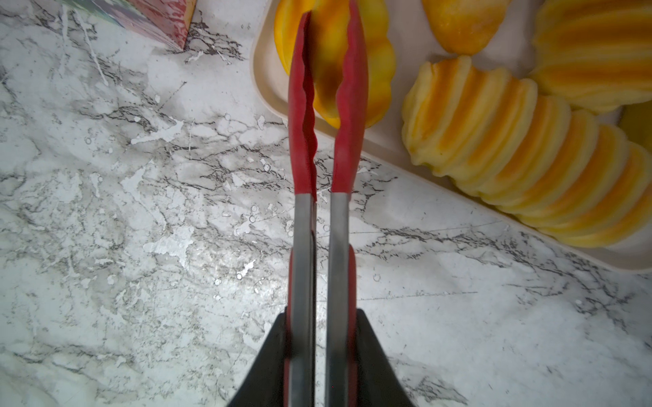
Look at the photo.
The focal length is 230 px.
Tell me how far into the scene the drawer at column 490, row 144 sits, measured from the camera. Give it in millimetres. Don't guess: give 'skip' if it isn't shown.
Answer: skip
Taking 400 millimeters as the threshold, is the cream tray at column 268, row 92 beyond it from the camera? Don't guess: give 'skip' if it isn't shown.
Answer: no
